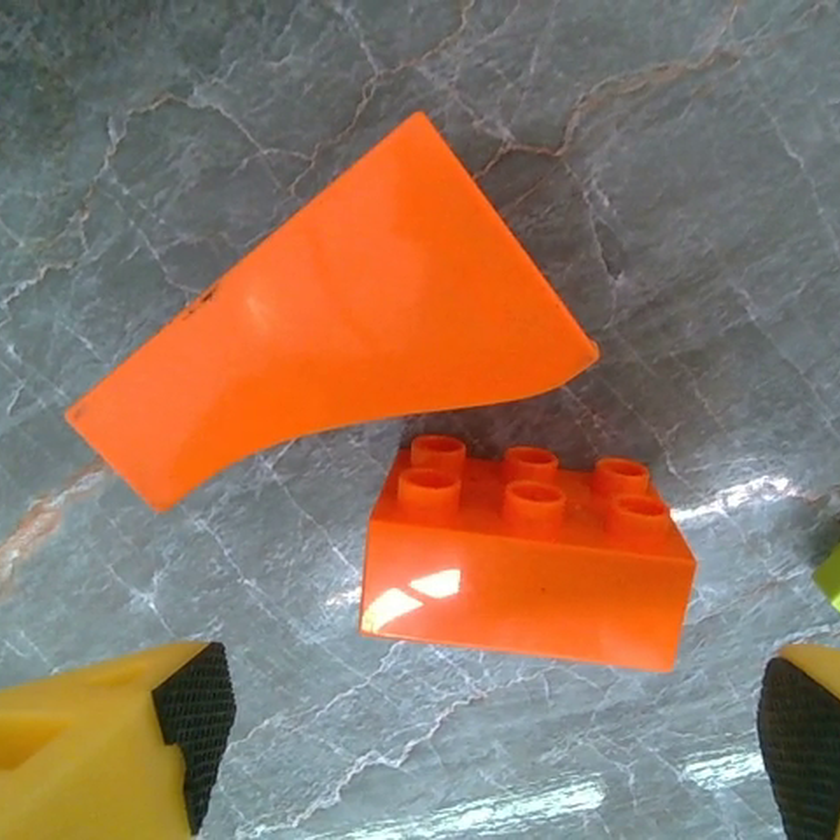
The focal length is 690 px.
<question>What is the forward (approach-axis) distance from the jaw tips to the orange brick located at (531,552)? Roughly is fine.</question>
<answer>about 1 cm</answer>
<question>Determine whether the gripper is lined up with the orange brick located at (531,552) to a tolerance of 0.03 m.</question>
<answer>yes</answer>
